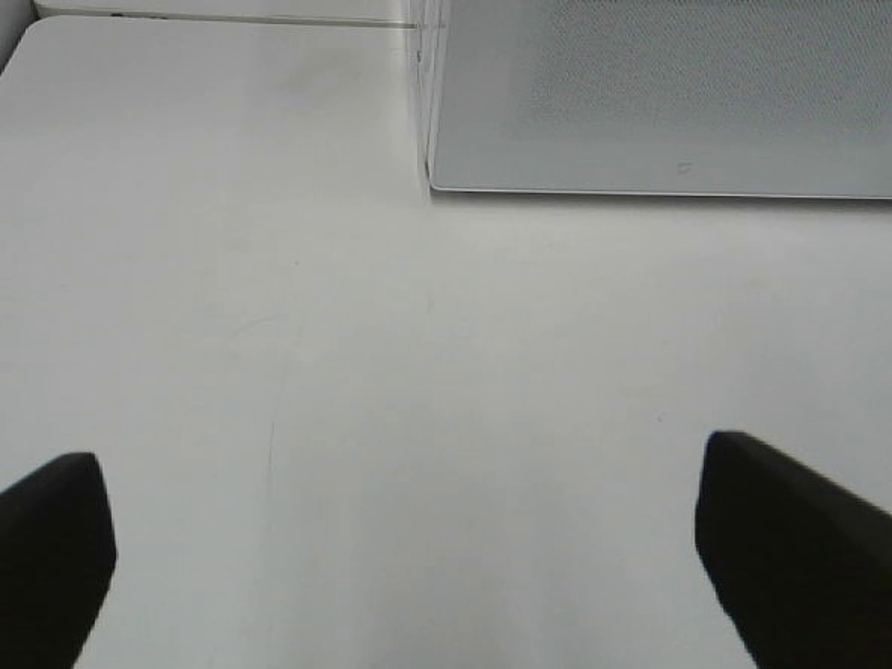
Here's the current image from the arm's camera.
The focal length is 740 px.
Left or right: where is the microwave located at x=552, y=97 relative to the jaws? right
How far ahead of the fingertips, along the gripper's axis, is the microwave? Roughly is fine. 391 millimeters
